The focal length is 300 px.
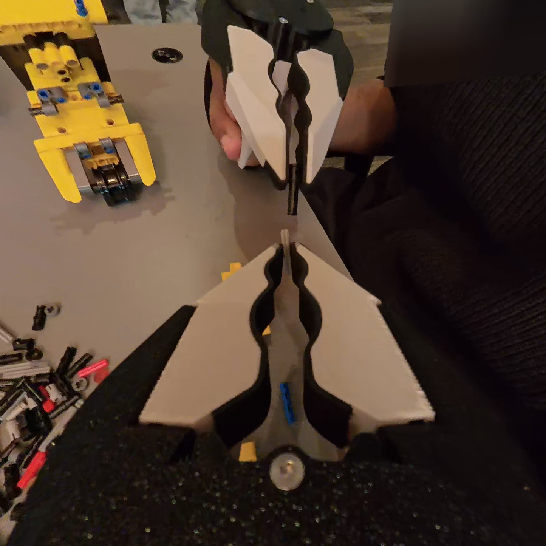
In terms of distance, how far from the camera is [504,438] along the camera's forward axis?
0.06m

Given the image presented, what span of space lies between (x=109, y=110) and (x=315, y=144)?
0.17 metres

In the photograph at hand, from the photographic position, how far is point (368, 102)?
1.137 ft

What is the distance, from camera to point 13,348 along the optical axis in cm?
18.9

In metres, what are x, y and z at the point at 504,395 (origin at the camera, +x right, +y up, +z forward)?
(0.177, -0.093, 0.221)

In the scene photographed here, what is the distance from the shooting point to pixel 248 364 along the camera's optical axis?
0.249ft

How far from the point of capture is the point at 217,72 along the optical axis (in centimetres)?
19.6

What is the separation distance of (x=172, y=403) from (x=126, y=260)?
189 mm

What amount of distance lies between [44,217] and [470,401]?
290 millimetres

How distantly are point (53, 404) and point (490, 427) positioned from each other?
0.21 metres

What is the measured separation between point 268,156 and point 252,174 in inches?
5.82

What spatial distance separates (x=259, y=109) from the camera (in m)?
0.15

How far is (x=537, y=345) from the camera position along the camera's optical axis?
18.0 cm

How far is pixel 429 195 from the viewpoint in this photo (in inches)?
10.80

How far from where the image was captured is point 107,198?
239 millimetres

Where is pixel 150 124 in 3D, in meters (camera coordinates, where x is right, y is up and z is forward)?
(-0.119, 0.146, 0.307)

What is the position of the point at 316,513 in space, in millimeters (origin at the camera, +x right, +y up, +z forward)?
(7, -37, 46)

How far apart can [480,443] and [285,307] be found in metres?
0.17
